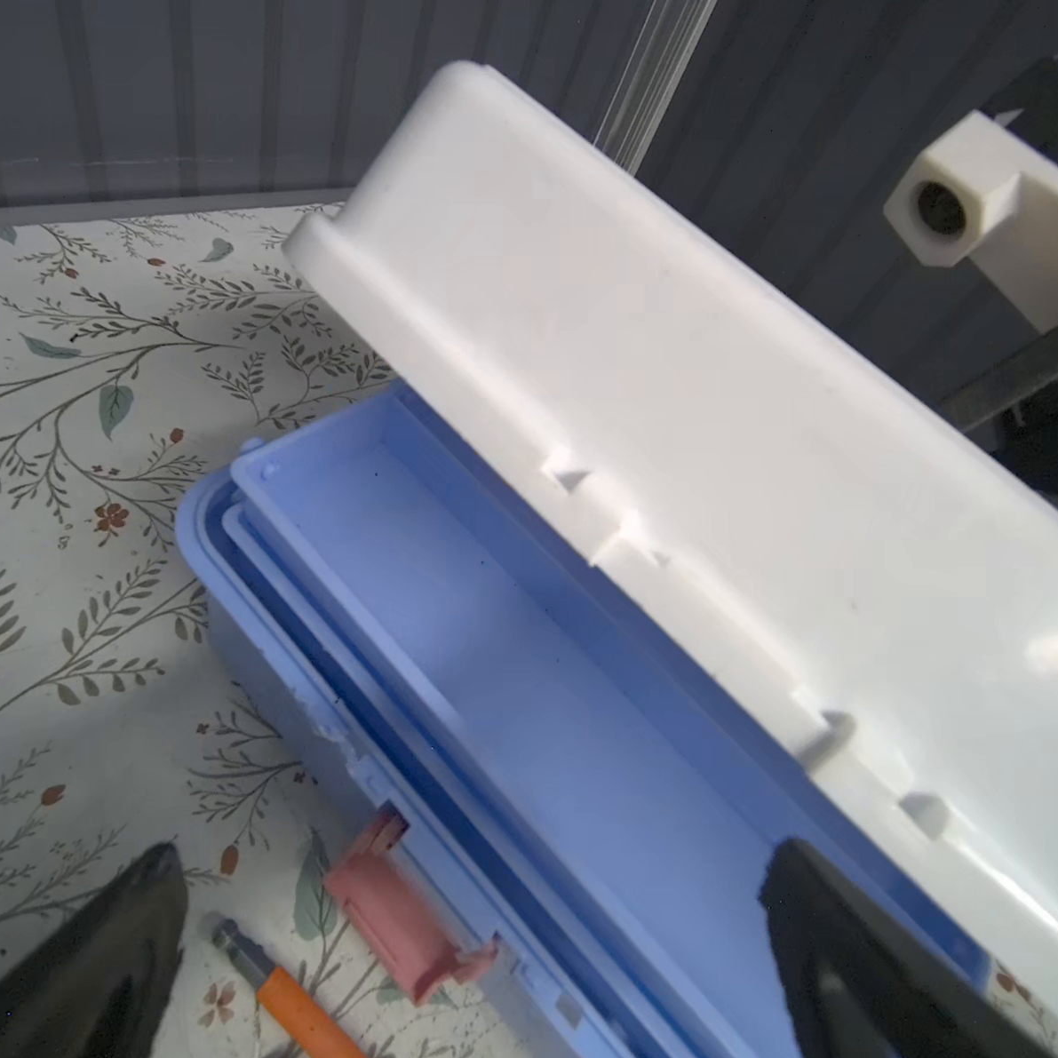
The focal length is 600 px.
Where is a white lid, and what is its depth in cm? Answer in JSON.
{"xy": [1057, 749], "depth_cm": 10.2}
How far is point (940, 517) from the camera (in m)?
0.107
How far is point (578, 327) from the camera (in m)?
0.124
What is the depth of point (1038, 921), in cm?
9.9
